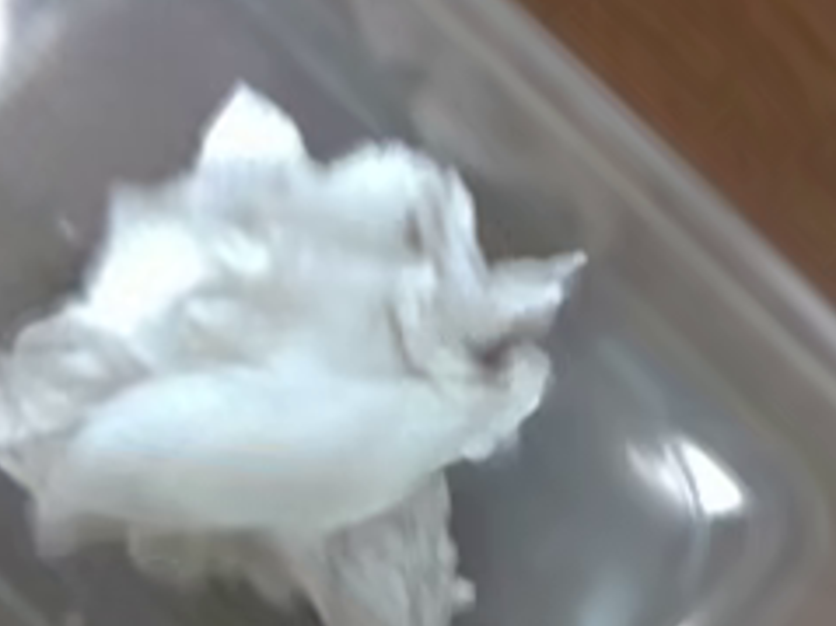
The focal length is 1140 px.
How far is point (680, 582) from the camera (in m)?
0.327
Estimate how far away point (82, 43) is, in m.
0.330
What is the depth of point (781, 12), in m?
0.362
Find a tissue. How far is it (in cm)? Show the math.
Location: (285, 354)
Edges: (174, 582), (319, 166)
Span in the image = √((319 − 174)² + (582 − 166)²) = 441 px
True span ≈ 12.1 cm
Distance from the camera = focal length × true span / span in the image = 1140 × 12.1 / 441 = 31.3 cm
